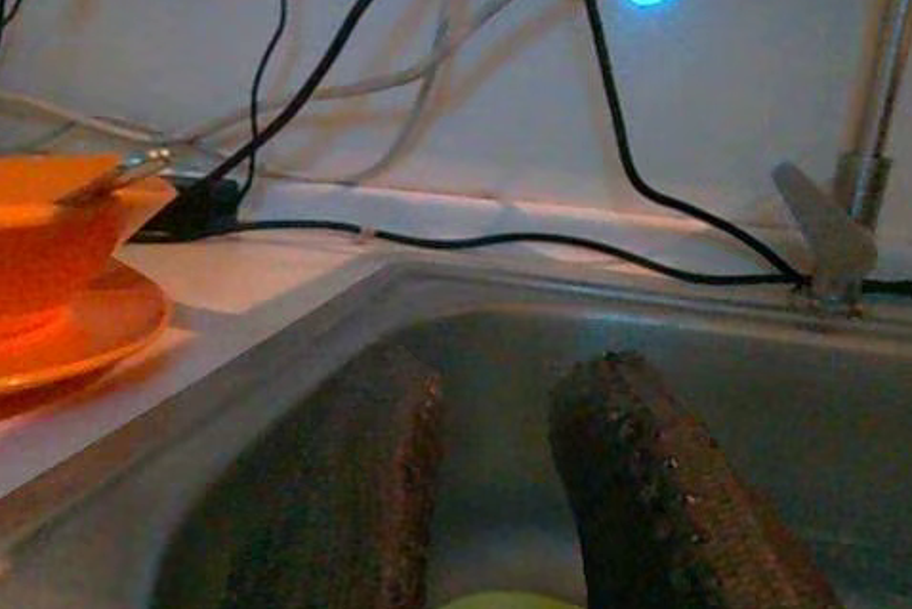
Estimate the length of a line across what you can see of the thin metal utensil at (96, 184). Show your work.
Physical size ≈ 4.1 cm
Endpoints: (55, 203), (168, 153)
Size in pixels = √((168 - 55)² + (203 - 153)²) = 124 px
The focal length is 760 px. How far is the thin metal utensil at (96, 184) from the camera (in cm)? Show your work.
Depth = focal length × physical size / size in pixels = 760 × 4.1 / 124 = 25.1 cm
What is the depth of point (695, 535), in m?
0.065
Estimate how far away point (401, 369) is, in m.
0.092
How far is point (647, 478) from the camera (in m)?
0.073
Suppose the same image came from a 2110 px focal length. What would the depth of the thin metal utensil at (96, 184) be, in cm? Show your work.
Depth = focal length × physical size / size in pixels = 2110 × 4.1 / 124 = 69.8 cm
